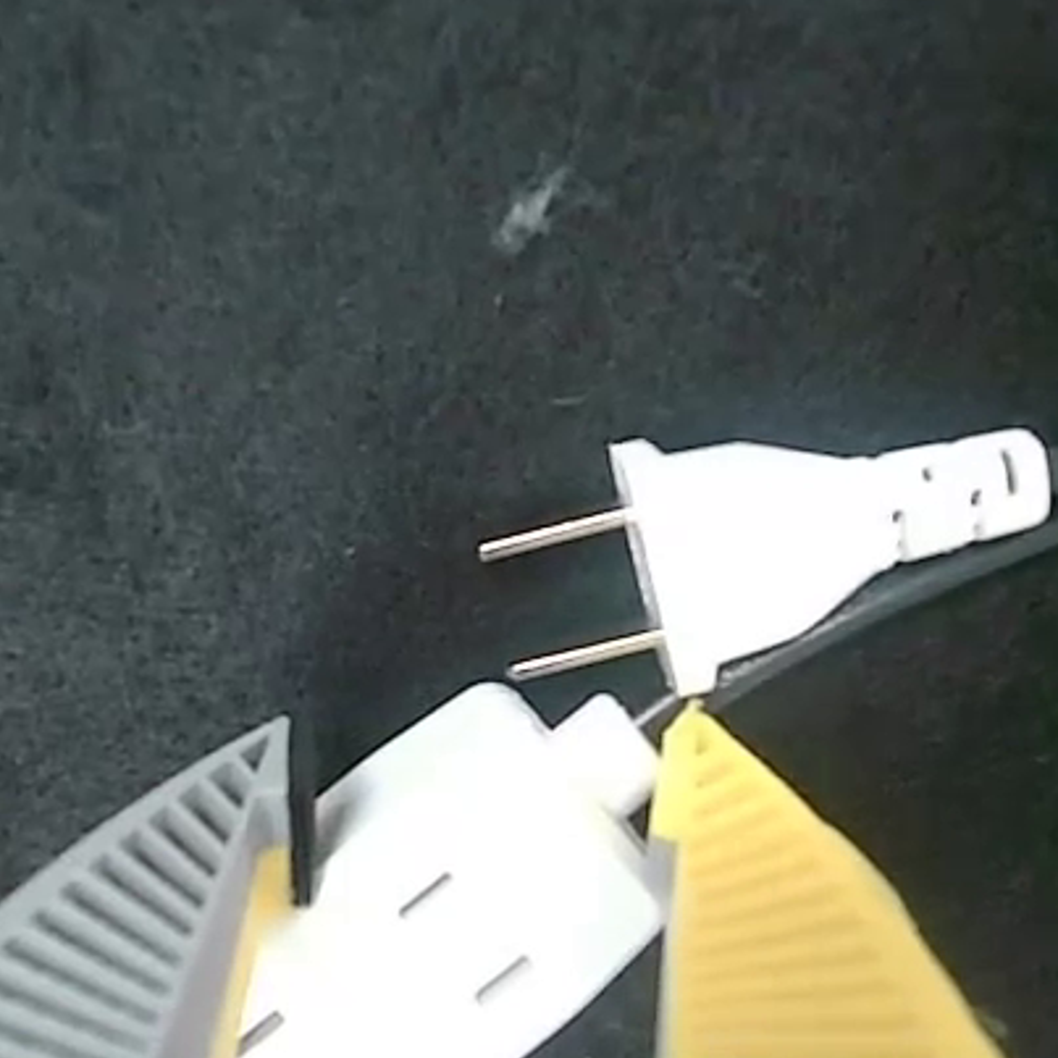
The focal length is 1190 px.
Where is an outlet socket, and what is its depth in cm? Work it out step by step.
Position in the image: (450, 941)
Endpoints: (327, 791), (534, 1050)
Apparent span = √((534 − 327)² + (1050 − 791)²) = 332 px
True span ≈ 3.3 cm
Distance from the camera = focal length × true span / apparent span = 1190 × 3.3 / 332 = 11.8 cm
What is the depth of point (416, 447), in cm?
12.3
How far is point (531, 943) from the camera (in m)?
0.117
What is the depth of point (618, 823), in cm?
11.8
